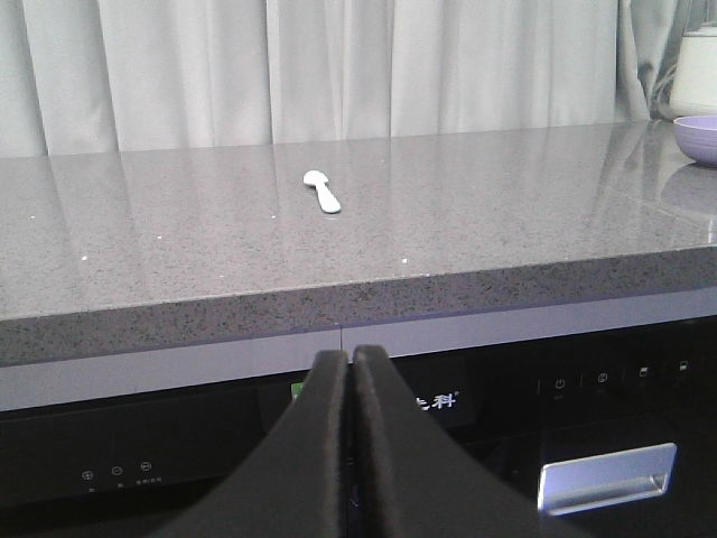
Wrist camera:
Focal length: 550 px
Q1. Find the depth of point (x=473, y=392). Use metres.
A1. Roughly 0.552 m

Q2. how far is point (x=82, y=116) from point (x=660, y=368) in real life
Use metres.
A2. Roughly 0.949 m

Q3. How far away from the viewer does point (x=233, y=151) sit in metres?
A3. Roughly 0.983 m

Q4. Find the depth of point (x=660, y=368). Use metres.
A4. Roughly 0.587 m

